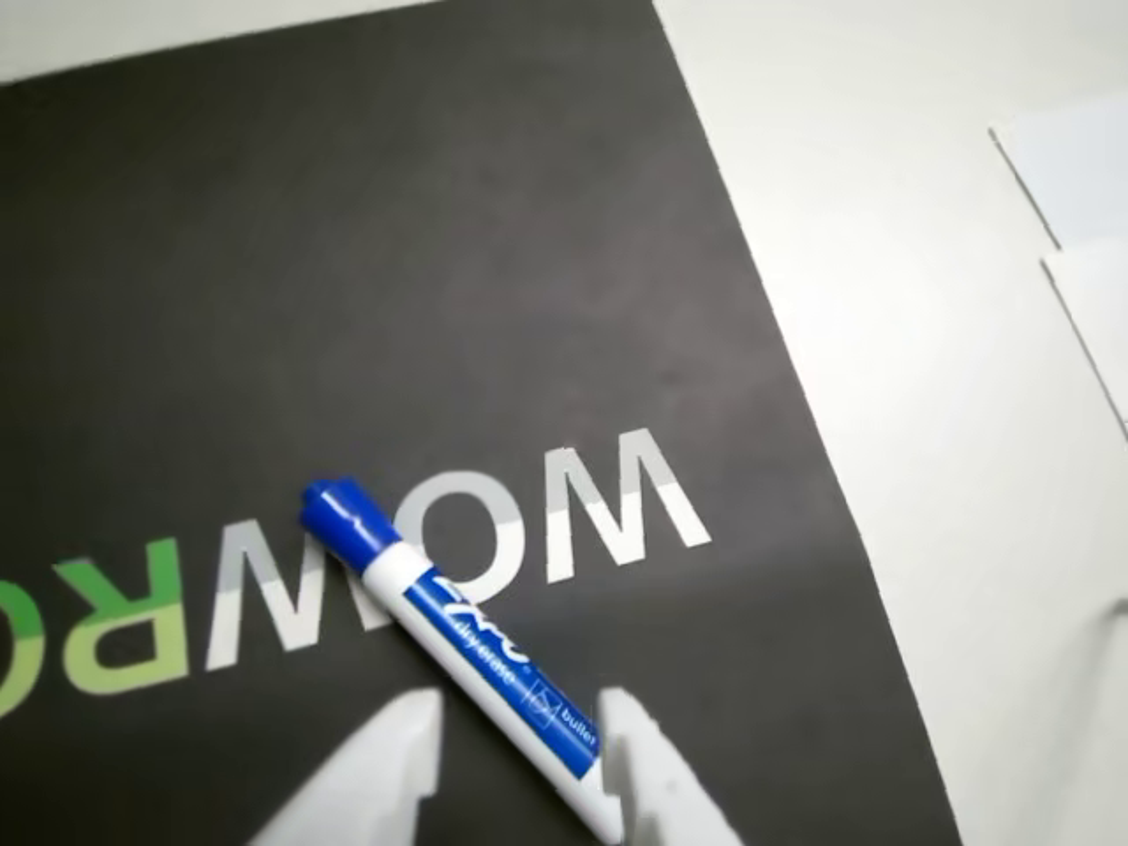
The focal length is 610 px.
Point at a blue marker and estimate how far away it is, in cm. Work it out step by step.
Location: (460, 635)
Edges: (452, 675), (499, 631)
Span in pixels = √((499 − 452)² + (675 − 631)²) = 64 px
Physical span ≈ 1.6 cm
Depth = focal length × physical span ÷ span in pixels = 610 × 1.6 ÷ 64 = 15.2 cm
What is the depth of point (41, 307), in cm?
18.2
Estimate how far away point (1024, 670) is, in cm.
17.9
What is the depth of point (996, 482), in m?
0.19
